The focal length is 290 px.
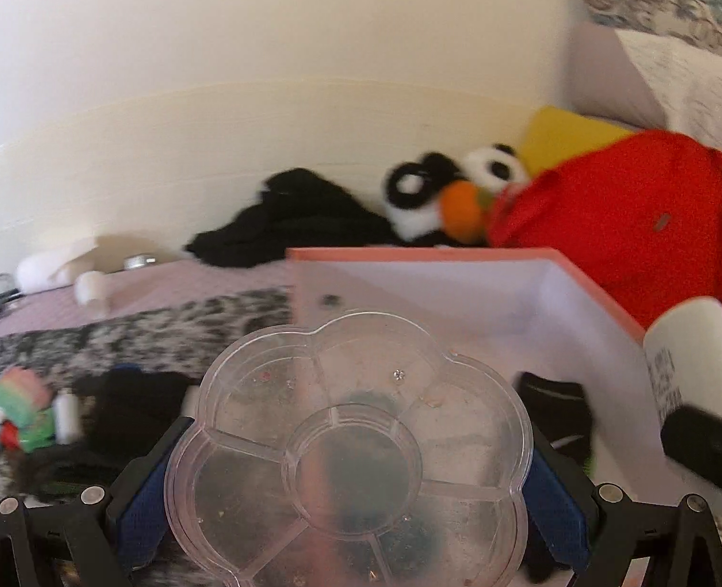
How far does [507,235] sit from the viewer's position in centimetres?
41.3

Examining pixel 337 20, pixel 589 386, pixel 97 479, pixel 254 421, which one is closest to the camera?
pixel 254 421

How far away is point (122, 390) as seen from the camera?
221mm

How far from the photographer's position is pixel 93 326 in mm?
382

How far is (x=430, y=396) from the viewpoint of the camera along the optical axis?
86 millimetres

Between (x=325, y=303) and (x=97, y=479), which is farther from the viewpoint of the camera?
(x=325, y=303)

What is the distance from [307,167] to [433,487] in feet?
2.051

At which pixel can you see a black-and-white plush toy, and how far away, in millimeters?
(451, 191), 515 millimeters

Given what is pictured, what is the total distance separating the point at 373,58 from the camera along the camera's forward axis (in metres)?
0.532

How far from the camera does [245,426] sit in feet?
0.265

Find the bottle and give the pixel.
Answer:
(684, 368)

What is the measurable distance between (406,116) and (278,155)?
0.261 metres

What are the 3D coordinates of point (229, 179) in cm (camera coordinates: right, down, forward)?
(-24.3, -21.6, 58.3)

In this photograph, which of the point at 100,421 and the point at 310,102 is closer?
the point at 100,421

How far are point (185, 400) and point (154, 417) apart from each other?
0.100ft

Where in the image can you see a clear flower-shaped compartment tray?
(350, 458)

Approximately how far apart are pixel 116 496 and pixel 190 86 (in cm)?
63.5

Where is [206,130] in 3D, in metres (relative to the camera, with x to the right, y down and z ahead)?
(-0.275, -0.297, 0.522)

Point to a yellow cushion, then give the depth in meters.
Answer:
(565, 133), 0.572 meters

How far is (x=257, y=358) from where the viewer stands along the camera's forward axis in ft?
0.291

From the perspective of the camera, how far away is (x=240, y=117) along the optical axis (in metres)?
0.530

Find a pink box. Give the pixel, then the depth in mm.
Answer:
[589,286], 309 mm
